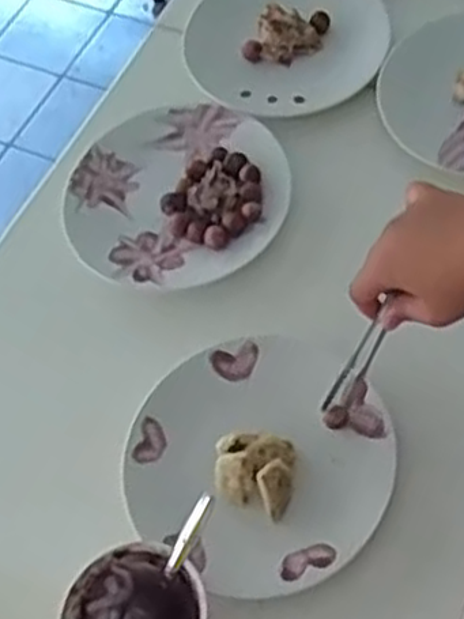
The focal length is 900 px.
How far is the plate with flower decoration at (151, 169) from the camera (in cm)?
83.9
